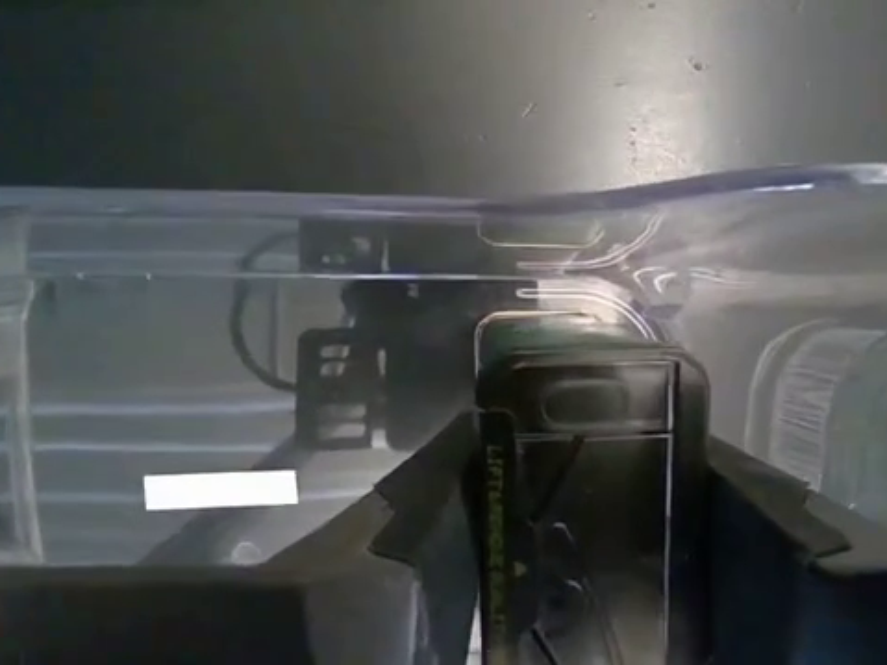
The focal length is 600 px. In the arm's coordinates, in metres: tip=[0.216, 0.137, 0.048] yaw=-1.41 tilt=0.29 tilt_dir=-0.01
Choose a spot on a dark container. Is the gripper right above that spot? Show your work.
Dark container: pixel (576, 489)
Going straight down, the gripper lands at: (569, 437)
Offset right in the image: about -0.003 m
Offset up in the image: about -0.001 m
Image right, in the arm's axes = (cos(yaw), sin(yaw)) = (cos(-1.41), sin(-1.41)) = (0.160, -0.987)
Image up, in the arm's axes = (-sin(yaw), cos(yaw)) = (0.987, 0.160)
Move = offset right * image right + offset up * image up = -0.003 * (0.160, -0.987) + (-0.001) * (0.987, 0.160) = (-0.001, 0.003) m
Target = tip + move = (0.216, 0.137) + (-0.001, 0.003) = (0.215, 0.140) m
Distance to move = sqrt((-0.001)^2 + 0.003^2) = 0.003 m
Lined up (within 0.02 m)? 0.003 < 0.02, so yes
